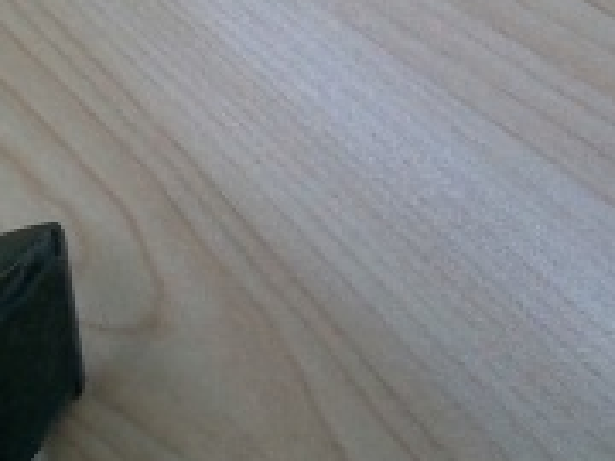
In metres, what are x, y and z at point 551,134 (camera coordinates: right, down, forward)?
(0.037, -0.014, 0.109)

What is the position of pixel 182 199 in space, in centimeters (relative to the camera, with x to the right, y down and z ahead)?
(-1.8, -0.5, 10.9)

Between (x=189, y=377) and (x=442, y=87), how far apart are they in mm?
57

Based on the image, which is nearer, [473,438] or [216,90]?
[473,438]

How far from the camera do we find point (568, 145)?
0.11 meters

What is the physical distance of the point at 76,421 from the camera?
3.83 inches

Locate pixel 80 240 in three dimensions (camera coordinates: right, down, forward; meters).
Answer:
(-0.032, 0.001, 0.107)

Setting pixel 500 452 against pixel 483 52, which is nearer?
pixel 500 452

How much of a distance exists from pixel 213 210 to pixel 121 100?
0.97 inches

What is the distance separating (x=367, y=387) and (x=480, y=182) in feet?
0.11

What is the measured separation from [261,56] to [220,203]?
2.6 cm

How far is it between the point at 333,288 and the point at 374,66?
0.04 meters

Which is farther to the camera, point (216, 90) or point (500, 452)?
point (216, 90)

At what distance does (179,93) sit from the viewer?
11.7cm

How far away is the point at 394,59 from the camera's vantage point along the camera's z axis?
11.6 centimetres

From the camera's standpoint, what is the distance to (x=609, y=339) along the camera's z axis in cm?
9.6

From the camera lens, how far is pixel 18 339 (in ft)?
0.24

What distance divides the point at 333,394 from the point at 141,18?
0.227 feet

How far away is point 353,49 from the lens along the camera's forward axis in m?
0.12

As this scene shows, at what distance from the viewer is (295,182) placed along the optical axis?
0.11 meters

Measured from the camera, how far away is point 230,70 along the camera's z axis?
0.386 feet
